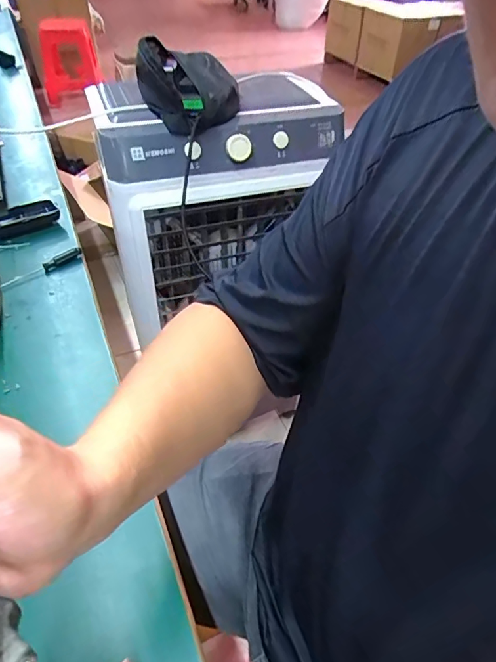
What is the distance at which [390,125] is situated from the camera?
26.5cm

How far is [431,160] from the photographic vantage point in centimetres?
24.1

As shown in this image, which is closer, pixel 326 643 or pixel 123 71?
pixel 326 643

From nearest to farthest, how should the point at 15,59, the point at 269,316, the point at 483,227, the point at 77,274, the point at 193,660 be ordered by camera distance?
the point at 483,227, the point at 269,316, the point at 193,660, the point at 77,274, the point at 15,59

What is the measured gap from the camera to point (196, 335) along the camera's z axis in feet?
1.157

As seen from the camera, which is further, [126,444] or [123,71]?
[123,71]

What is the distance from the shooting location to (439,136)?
242 mm

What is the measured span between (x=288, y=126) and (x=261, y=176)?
8.7 cm

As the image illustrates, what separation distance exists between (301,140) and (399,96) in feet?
1.657

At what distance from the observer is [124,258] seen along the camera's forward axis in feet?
2.793

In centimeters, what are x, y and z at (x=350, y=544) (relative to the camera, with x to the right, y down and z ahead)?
(6.8, 14.2, 30.2)

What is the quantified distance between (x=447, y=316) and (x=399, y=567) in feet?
0.499

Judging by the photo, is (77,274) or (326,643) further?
(77,274)

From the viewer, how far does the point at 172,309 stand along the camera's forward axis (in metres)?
0.886

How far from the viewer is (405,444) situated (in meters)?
0.243

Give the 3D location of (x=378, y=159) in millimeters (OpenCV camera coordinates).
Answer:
(77, -101, 268)

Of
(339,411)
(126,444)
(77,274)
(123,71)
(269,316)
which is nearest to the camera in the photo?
(126,444)

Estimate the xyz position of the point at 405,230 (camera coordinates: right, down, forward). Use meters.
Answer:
(0.085, -0.054, 0.245)

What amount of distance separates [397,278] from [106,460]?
0.178 meters

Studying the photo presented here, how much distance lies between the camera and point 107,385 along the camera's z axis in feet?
1.691

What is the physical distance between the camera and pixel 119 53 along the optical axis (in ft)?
7.471

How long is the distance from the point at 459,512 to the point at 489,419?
52mm

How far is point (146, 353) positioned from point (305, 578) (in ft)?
0.733
